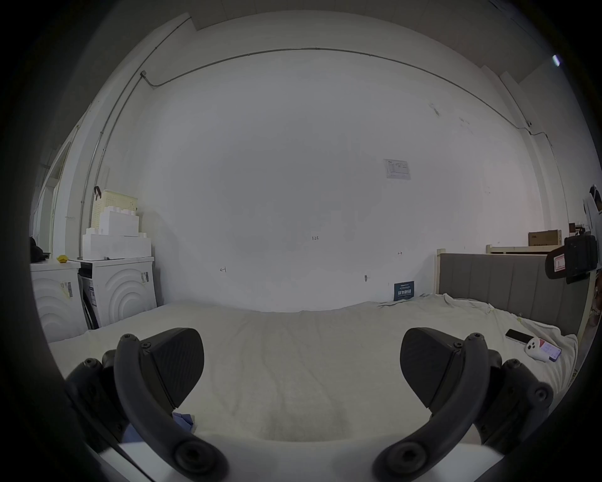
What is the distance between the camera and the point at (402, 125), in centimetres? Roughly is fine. 119 centimetres
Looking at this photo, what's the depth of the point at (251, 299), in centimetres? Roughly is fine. 115 centimetres
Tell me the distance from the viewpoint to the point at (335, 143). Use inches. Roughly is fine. 47 inches
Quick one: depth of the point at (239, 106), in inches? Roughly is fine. 47 inches
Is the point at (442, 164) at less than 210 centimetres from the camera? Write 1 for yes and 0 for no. 1
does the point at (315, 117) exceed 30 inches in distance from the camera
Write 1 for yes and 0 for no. 1
